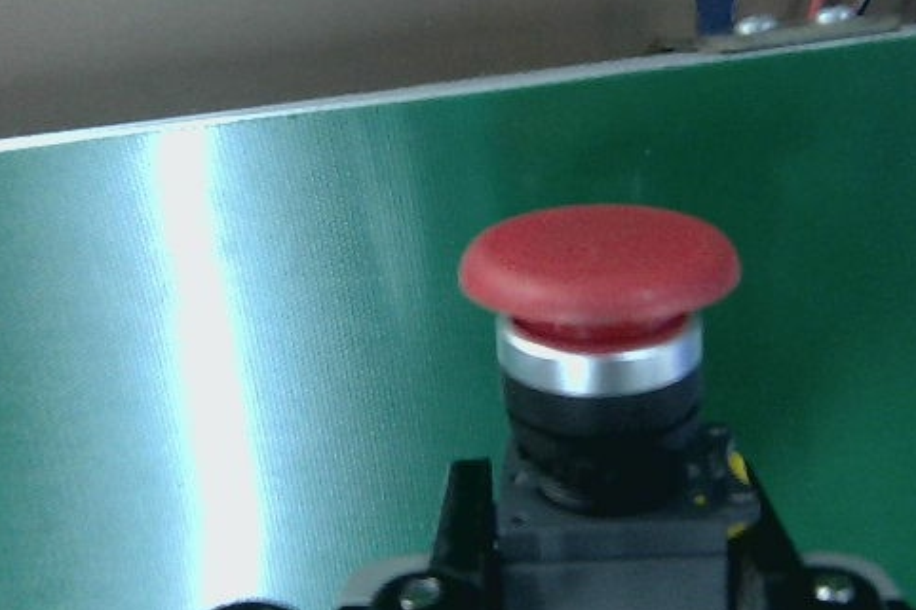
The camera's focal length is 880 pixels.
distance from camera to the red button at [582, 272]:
0.132 meters.
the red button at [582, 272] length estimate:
0.044 meters.
